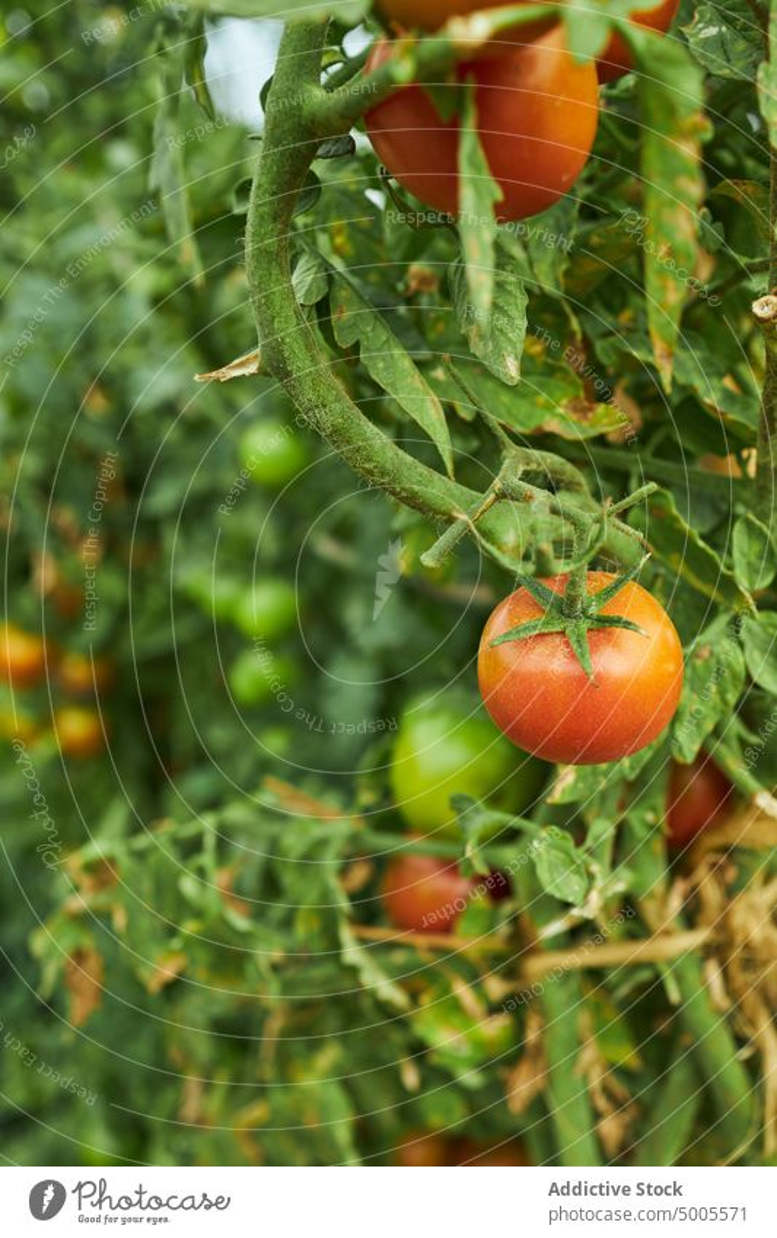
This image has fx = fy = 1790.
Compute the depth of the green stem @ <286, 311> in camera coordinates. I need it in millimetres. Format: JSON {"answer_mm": 536}
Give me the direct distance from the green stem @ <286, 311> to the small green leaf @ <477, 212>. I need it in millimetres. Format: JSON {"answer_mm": 94}
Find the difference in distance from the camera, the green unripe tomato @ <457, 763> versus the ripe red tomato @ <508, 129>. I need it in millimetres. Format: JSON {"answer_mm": 349}
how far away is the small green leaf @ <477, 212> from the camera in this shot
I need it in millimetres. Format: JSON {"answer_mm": 460}
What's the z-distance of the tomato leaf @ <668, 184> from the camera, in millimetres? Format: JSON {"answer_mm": 484}
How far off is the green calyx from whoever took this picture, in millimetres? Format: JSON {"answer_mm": 559}
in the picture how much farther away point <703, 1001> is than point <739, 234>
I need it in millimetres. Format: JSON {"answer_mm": 109}
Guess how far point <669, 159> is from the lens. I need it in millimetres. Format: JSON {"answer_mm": 479}
